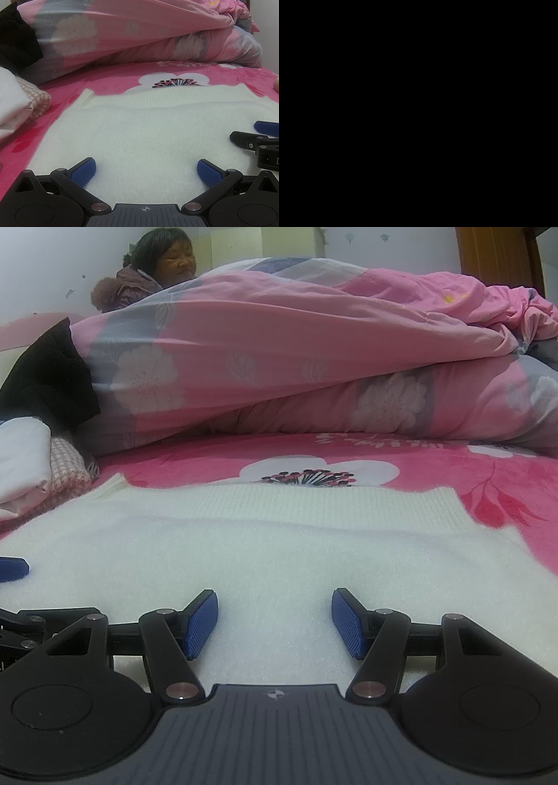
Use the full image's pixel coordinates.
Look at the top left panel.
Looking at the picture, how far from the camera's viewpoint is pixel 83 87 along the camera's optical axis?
14.78 inches

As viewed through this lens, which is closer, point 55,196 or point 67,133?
point 55,196

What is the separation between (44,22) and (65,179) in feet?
1.313

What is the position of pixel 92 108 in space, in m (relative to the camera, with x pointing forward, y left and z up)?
(0.221, 0.068, 0.007)

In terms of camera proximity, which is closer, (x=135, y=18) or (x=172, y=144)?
(x=172, y=144)

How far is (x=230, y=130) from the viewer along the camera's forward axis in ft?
0.552

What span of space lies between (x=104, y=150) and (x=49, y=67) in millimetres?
359

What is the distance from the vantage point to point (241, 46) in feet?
1.747

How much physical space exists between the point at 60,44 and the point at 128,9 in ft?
0.629

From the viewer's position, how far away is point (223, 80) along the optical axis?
41.0 centimetres

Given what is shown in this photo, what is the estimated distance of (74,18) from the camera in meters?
0.310

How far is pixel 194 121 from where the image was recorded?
18.1cm

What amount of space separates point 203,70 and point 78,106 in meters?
0.410

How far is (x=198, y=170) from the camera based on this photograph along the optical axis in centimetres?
12.2

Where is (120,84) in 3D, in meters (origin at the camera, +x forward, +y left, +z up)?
(0.377, 0.046, 0.069)

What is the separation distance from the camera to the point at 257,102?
239 millimetres

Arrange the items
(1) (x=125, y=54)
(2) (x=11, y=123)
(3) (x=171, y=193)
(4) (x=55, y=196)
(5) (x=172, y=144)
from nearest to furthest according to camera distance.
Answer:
(4) (x=55, y=196) → (3) (x=171, y=193) → (5) (x=172, y=144) → (2) (x=11, y=123) → (1) (x=125, y=54)
